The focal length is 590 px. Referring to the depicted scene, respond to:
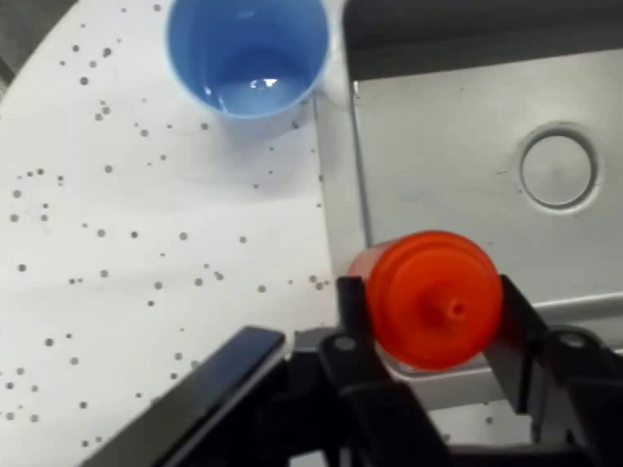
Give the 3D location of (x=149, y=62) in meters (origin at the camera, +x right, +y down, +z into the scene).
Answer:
(-0.066, -0.070, 0.247)

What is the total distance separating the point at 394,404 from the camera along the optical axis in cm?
9.5

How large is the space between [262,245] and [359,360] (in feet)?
0.442

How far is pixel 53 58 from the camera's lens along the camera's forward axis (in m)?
0.249

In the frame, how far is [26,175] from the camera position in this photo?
0.248 m

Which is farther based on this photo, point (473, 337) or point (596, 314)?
point (596, 314)

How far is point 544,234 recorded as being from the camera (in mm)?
300

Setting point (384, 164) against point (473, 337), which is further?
point (384, 164)

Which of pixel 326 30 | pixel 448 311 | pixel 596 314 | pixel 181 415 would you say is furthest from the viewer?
pixel 596 314

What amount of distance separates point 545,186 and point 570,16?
8.3cm

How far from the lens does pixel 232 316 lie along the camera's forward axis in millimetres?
245

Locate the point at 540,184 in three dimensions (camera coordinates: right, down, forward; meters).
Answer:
(0.117, -0.025, 0.301)

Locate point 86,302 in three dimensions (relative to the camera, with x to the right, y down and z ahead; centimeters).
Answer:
(-9.2, 2.8, 24.7)

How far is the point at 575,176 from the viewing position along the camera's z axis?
301mm

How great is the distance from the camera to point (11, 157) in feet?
0.814

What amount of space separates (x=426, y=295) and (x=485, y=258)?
1.8 cm

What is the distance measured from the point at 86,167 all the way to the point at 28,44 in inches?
26.03

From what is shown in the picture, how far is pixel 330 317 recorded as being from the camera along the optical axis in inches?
9.61

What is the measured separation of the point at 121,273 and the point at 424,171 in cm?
15.4

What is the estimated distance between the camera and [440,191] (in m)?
0.300

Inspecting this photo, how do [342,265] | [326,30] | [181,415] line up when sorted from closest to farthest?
[181,415], [326,30], [342,265]

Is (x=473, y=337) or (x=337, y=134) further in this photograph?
(x=337, y=134)

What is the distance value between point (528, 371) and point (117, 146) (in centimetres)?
18.5
